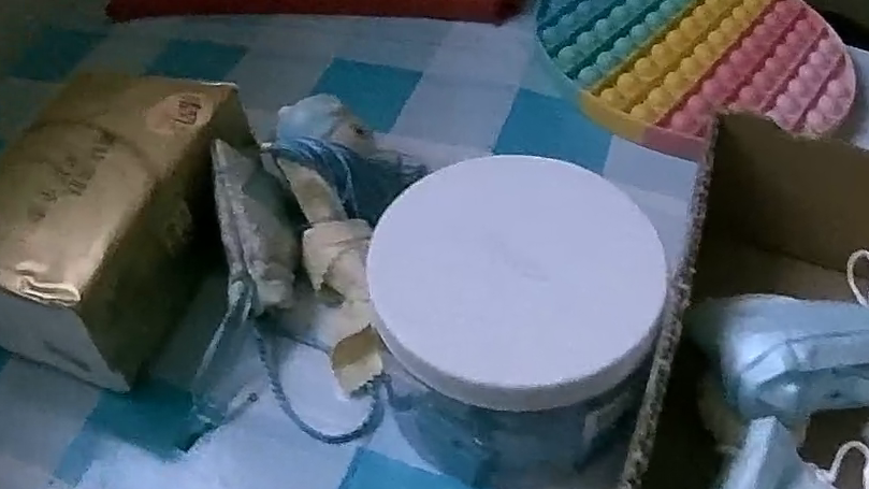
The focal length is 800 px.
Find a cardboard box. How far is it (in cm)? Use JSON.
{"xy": [85, 240], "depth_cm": 28.8}
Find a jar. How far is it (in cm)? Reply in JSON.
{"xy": [515, 274], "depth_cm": 24.1}
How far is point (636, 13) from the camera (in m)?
0.417
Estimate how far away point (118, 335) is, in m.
0.296
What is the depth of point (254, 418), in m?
0.302
